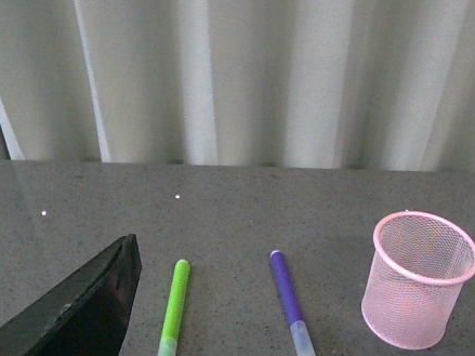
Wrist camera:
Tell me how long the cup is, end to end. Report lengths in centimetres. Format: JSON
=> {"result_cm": 12.4}
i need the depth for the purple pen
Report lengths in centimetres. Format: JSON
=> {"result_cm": 42.1}
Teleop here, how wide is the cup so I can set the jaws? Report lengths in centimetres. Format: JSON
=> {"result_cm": 7.5}
